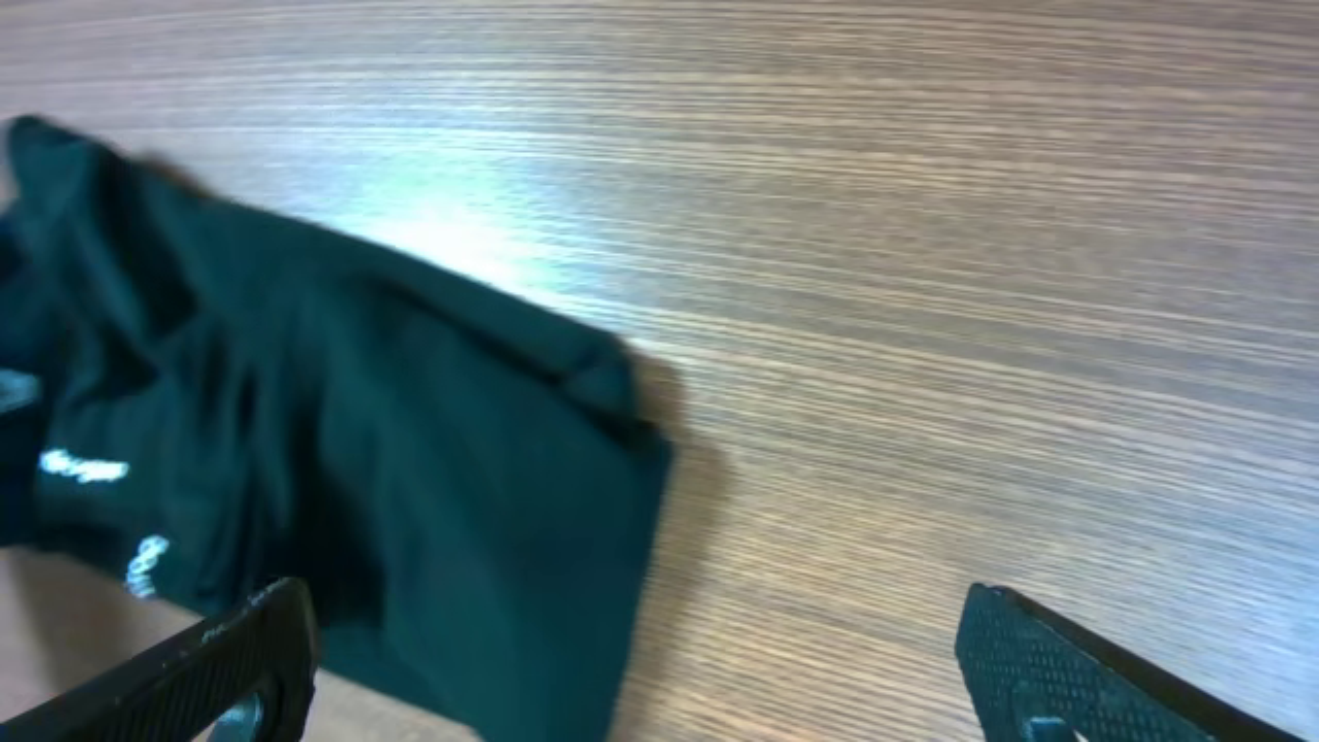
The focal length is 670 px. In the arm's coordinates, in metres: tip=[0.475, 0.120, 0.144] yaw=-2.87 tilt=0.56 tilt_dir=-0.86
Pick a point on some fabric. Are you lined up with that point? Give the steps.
Fabric: pixel (326, 419)
Where the gripper would land: (762, 495)
Offset right in the image ≈ -0.172 m
Offset up in the image ≈ 0.025 m
Image right, in the arm's axes = (cos(yaw), sin(yaw)) = (cos(-2.87), sin(-2.87)) = (-0.963, -0.268)
Image up, in the arm's axes = (-sin(yaw), cos(yaw)) = (0.268, -0.963)
Move = offset right × image right + offset up × image up = -0.172 × (-0.963, -0.268) + 0.025 × (0.268, -0.963) = (0.172, 0.022) m
Target = tip + move = (0.475, 0.120) + (0.172, 0.022) = (0.647, 0.142) m
Distance to move = √(0.172² + 0.022²) = 0.173 m
Lined up (within 0.02 m)? 0.173 ≥ 0.02, so no
